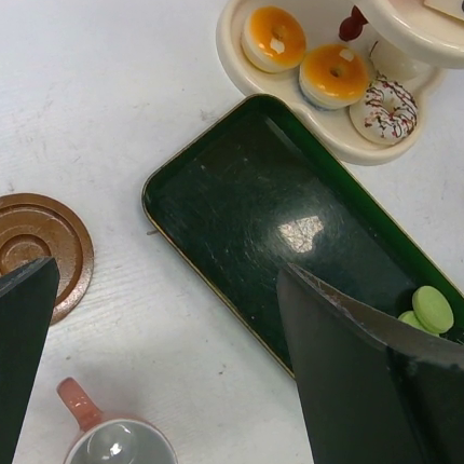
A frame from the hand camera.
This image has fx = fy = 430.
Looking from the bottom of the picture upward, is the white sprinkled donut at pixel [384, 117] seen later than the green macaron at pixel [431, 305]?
yes
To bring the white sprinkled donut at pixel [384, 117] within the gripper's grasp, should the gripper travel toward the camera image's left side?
no
